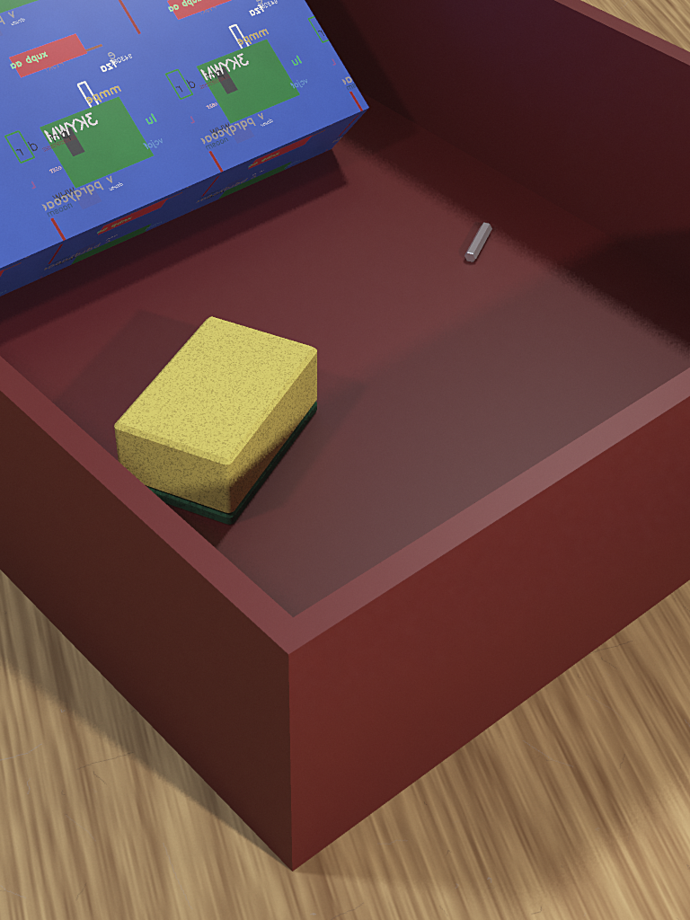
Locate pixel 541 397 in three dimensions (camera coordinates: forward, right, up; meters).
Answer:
(0.756, 0.095, 0.030)

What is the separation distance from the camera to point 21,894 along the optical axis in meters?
0.55

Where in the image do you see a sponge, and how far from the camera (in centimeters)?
(219,418), 68.2 centimeters

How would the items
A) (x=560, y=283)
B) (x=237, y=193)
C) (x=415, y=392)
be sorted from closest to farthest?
(x=415, y=392) → (x=560, y=283) → (x=237, y=193)

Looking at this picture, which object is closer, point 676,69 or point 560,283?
point 676,69

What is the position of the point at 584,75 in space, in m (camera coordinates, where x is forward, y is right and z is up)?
(0.819, 0.126, 0.203)

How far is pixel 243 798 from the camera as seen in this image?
1.861ft

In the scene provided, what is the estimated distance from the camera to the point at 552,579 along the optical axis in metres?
0.58

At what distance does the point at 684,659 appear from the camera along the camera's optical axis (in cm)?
63.8

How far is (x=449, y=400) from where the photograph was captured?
2.472 ft

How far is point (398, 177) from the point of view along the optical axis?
90.1 cm

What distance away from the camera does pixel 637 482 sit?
0.58m

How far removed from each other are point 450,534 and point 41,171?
14.33 inches

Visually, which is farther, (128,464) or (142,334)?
(142,334)

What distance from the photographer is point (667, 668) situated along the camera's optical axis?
634mm

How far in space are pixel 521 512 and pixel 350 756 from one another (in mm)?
105

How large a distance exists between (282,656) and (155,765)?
135 millimetres

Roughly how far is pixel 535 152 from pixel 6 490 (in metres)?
0.40
